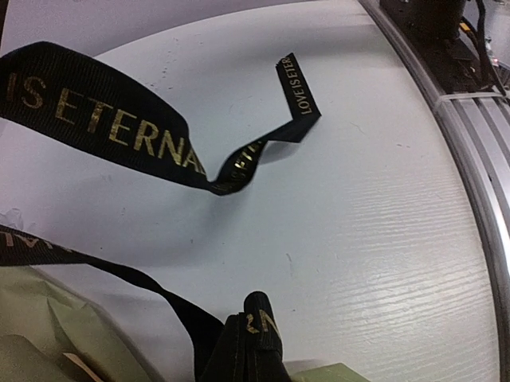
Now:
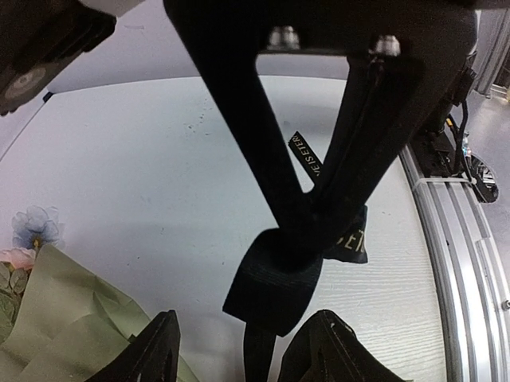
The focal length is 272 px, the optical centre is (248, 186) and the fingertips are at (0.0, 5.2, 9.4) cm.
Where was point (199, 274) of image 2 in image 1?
[166, 258]
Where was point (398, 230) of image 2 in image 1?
[422, 166]
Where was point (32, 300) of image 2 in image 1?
out of view
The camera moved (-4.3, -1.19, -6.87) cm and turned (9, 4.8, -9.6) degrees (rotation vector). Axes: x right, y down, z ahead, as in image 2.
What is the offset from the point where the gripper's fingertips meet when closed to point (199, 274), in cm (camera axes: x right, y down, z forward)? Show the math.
In image 1: (166, 258)
Lens distortion: small
With the camera's turn undone = (166, 258) rotated by (-9, -4.8, 9.6) degrees = (120, 291)
Parallax in x = 120 − 199 = -79 px
Pixels from centre = 120 − 248 = -128 px
Depth = (focal length × move right − pixels from centre × move ahead) / parallax = (272 × (-4.3) − (-128) × (-6.87)) / (-79) = (-1169.6 − 879.36) / (-79) = -2048.96 / (-79) = 25.9 cm
Right of the camera ≈ -4.9 cm
Down from the camera ≈ 8.9 cm
From the fingertips = (right, down, depth) − fingertips = (-4.9, 8.9, 25.9) − (0.0, 5.2, 9.4) = (-4.9, 3.7, 16.5) cm
Would closing now pinch that exact spot? no
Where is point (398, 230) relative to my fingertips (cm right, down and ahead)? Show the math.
In image 1: (422, 166)
Lens distortion: too large to triangulate
Depth by eye ≈ 26.6 cm
Right of the camera ≈ 16.5 cm
Down from the camera ≈ 4.9 cm
From the fingertips = (right, down, depth) − fingertips = (16.5, 4.9, 26.6) − (0.0, 5.2, 9.4) = (16.5, -0.3, 17.2) cm
Would closing now pinch that exact spot? no
